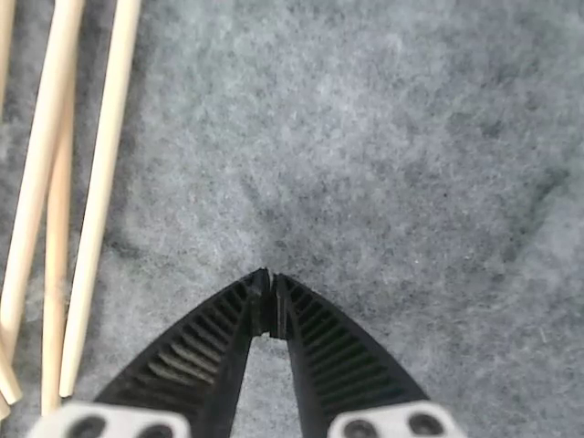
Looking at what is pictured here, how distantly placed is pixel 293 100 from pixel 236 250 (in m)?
0.047

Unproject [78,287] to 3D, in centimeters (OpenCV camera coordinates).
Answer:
(-6.5, 2.0, 12.0)

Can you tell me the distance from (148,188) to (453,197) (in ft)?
0.293

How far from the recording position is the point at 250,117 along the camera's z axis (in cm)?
11.8

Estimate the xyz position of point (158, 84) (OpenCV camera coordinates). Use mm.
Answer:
(-40, -38, 116)

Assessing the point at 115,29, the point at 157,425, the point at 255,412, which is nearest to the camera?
the point at 157,425

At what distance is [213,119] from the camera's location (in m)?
0.118

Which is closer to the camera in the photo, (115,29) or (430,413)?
(430,413)

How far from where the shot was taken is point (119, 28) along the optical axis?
110 millimetres

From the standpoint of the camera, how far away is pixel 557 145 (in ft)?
0.382

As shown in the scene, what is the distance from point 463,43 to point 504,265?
0.065 m

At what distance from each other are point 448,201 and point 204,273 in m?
0.076

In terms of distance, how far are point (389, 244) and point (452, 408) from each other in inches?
2.25

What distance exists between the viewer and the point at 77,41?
0.112 metres

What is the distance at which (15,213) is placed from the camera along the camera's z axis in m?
0.122

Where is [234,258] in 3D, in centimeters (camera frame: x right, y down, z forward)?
(-2.0, 1.2, 12.5)

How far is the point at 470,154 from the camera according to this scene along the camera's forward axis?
0.118 metres

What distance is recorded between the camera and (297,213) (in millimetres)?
122

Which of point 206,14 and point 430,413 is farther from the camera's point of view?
point 206,14

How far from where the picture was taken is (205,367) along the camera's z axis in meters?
0.090

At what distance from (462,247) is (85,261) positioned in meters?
0.110

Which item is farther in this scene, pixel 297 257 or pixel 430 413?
pixel 297 257

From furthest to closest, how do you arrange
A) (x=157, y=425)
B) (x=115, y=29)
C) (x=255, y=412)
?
(x=255, y=412) → (x=115, y=29) → (x=157, y=425)
